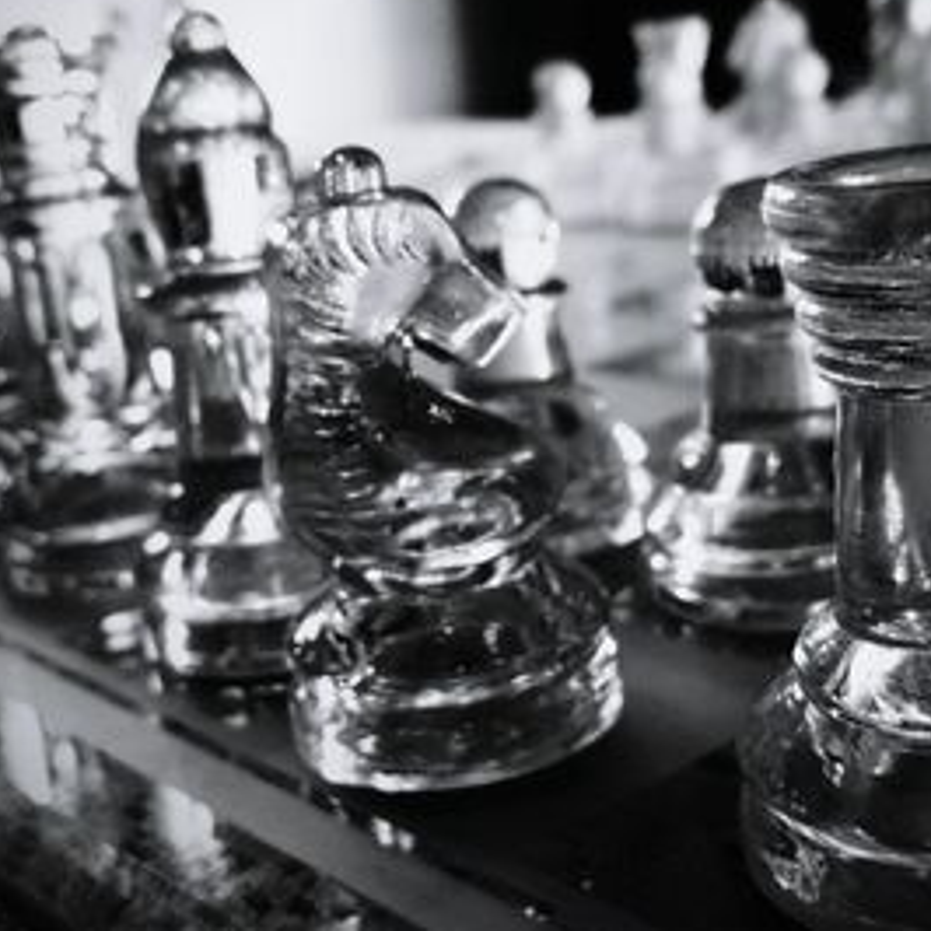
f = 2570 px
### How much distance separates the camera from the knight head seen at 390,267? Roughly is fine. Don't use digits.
eighteen centimetres

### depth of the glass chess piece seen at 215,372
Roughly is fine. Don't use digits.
twenty-one centimetres

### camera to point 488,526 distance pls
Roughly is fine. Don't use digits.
eighteen centimetres

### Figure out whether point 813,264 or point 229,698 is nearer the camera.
point 813,264

